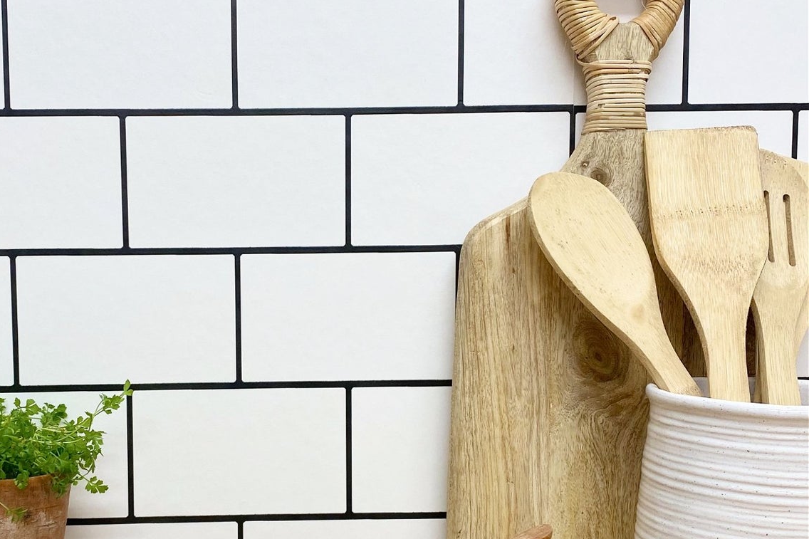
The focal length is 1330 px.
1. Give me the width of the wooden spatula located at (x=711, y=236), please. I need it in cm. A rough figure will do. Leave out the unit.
6
